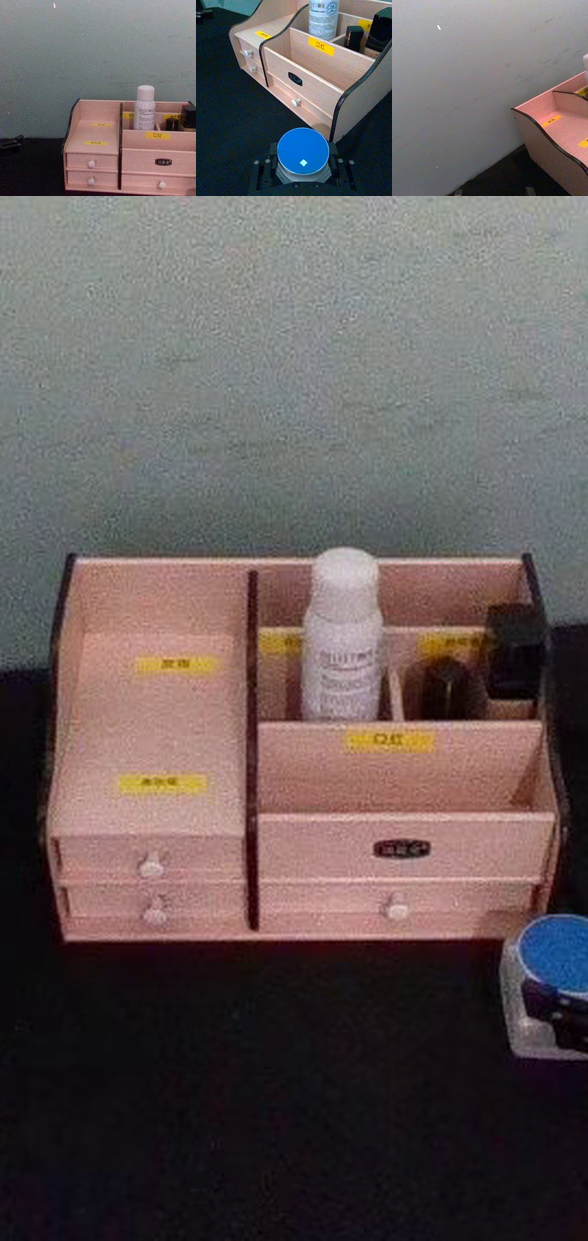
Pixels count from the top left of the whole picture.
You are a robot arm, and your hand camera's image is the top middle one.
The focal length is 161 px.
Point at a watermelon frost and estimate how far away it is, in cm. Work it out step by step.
Location: (303, 152)
Edges: (277, 156), (329, 154)
Size in pixels = sqrt((329 - 277)^2 + (156 - 154)^2) = 52 px
Real size: about 4.3 cm
Distance = focal length * real size / size in pixels = 161 * 4.3 / 52 = 13.3 cm
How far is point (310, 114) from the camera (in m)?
0.259
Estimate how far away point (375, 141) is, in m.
0.226
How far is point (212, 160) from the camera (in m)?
0.223
